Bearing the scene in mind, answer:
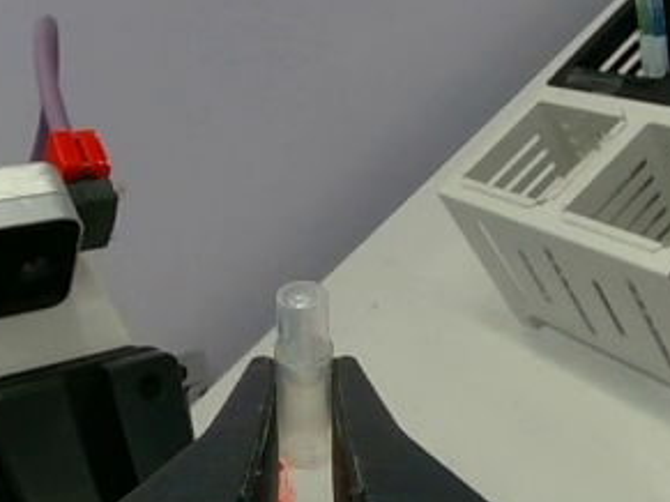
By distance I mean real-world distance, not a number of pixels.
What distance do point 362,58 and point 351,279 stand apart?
8.13 inches

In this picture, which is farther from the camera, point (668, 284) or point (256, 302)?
point (256, 302)

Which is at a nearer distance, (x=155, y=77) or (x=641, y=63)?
(x=641, y=63)

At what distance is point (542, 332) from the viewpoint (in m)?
0.63

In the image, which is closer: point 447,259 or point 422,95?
point 447,259

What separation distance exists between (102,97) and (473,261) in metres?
0.33

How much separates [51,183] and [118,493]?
0.290 ft

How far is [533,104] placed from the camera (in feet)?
1.95

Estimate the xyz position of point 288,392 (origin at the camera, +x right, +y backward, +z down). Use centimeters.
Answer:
(-0.7, -13.2, 2.1)

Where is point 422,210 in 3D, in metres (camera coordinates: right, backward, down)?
(0.078, -0.816, -0.036)

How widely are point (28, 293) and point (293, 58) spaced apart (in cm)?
58.5

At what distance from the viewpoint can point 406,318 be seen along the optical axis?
723 millimetres

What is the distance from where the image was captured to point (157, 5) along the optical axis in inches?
29.02

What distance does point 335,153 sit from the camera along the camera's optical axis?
852 millimetres

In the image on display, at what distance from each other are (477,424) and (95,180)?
1.305 ft

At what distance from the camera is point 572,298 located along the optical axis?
0.54 meters

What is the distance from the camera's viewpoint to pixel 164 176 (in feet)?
2.56

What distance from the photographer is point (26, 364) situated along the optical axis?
0.26 meters

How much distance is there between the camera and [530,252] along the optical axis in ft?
1.77

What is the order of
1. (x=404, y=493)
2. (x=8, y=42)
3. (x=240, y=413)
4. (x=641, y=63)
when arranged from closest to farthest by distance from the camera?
(x=404, y=493) → (x=240, y=413) → (x=641, y=63) → (x=8, y=42)

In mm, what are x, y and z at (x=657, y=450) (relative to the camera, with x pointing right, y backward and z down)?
(183, -518, 113)

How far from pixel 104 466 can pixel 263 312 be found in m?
0.61

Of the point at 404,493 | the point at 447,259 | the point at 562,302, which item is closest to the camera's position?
the point at 404,493
